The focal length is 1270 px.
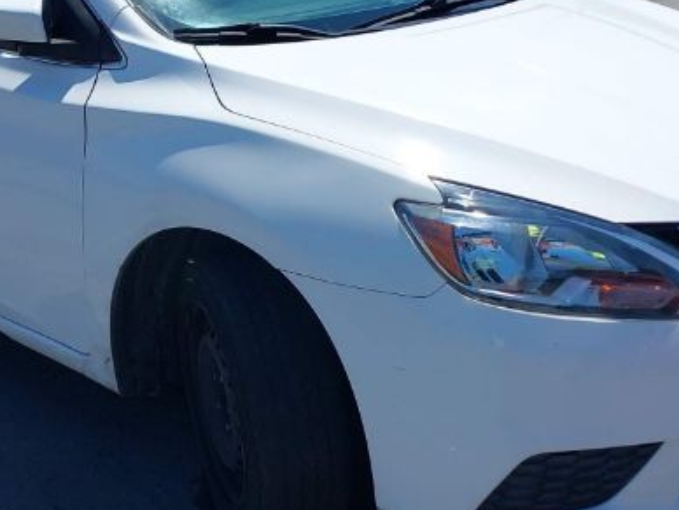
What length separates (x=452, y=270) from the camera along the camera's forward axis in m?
2.59

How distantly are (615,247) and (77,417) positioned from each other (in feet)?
6.60

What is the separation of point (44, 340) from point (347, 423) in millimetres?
1086

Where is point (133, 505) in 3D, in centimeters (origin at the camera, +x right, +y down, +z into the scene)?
(-56, 68, 346)

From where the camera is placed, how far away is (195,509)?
343cm

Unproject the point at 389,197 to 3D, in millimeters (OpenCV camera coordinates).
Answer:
(103, -121, 2652)

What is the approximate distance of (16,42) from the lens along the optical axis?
335cm

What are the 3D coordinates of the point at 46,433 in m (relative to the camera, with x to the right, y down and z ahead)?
(-0.89, 0.54, 3.86)

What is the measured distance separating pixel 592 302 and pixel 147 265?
1.19m

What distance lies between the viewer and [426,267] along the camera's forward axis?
2.59 metres

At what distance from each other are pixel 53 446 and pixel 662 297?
77.6 inches

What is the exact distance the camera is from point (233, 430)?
308 cm

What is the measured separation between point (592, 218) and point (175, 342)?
1260 millimetres

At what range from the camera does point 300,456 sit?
2892 millimetres

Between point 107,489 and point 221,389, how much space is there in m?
0.64

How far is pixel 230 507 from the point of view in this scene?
3193 mm

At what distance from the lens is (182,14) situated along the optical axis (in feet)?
10.9

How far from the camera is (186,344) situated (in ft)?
10.5
